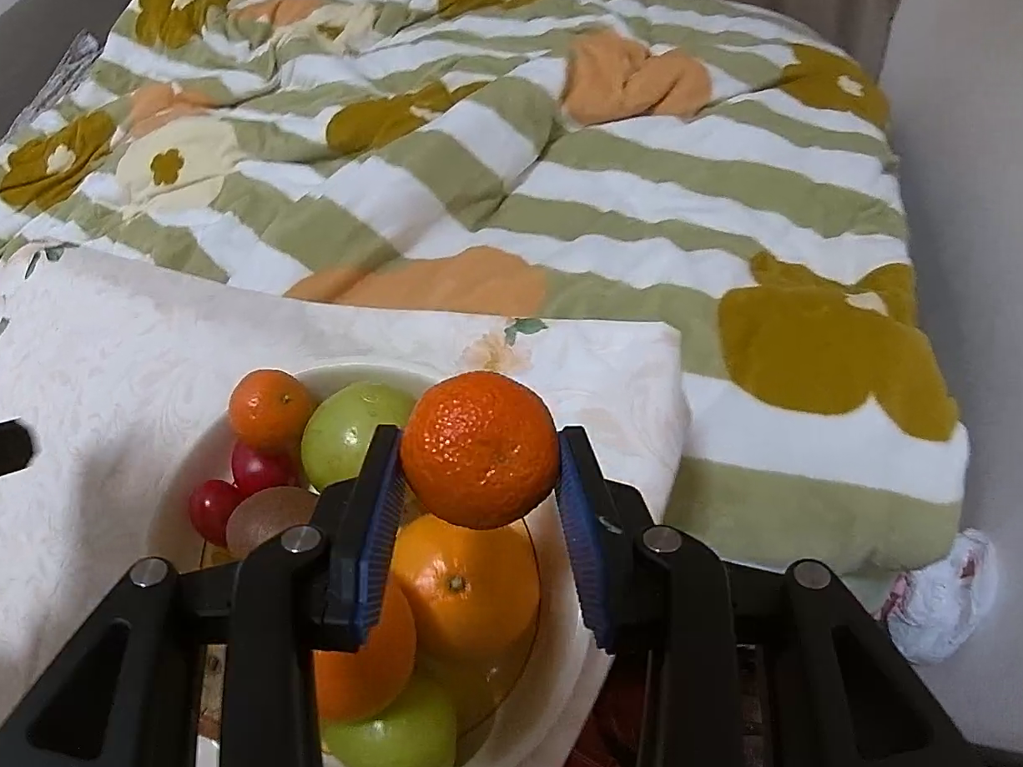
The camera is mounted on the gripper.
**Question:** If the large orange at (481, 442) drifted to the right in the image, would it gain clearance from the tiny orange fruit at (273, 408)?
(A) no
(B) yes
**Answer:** B

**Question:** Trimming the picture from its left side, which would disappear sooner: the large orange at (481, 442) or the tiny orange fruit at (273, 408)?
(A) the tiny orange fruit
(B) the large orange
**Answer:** A

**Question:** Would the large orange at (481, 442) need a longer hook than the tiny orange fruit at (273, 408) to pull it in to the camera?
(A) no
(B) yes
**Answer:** A

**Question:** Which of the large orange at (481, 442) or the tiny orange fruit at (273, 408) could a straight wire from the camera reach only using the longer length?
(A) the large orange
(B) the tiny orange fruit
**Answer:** B

